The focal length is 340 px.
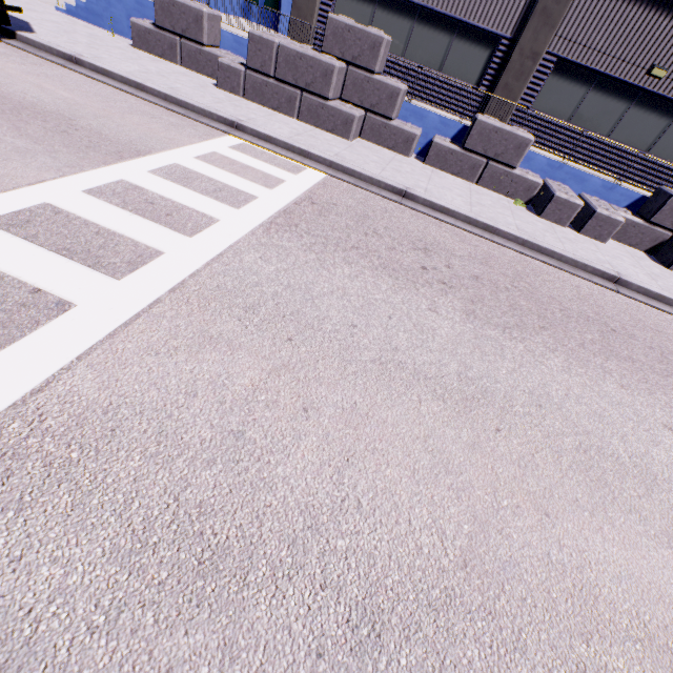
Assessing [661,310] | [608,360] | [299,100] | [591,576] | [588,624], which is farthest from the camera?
[299,100]

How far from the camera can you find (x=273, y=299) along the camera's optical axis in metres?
4.59

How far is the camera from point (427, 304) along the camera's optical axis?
221 inches

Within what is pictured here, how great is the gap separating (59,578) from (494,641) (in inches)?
117

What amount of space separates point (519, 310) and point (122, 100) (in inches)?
427

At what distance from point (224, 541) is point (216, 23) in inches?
624

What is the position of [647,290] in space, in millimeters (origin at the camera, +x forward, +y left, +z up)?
(8750, -8080, 1189)

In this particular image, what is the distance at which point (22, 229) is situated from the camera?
420 centimetres

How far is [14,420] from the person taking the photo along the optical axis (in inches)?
104

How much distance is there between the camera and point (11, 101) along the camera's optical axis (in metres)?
6.78

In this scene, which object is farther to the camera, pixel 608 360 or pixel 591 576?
pixel 608 360

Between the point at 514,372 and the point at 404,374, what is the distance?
1.88 metres

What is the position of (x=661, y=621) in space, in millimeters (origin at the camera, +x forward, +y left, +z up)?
(2902, -2807, -2462)

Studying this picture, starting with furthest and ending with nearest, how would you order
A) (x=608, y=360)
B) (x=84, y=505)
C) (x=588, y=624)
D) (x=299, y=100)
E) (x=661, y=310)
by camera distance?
(x=299, y=100)
(x=661, y=310)
(x=608, y=360)
(x=588, y=624)
(x=84, y=505)

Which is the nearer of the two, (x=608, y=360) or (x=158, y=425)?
(x=158, y=425)

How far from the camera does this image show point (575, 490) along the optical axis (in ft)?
12.0

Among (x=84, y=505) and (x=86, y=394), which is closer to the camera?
(x=84, y=505)

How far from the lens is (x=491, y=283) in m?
6.92

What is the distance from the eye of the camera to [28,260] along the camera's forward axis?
3.86 m

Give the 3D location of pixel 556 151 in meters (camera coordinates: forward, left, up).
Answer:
(11.55, -7.56, 6.34)

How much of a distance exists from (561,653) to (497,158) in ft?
41.2

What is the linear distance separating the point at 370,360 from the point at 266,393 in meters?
1.43

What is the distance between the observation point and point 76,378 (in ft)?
9.88
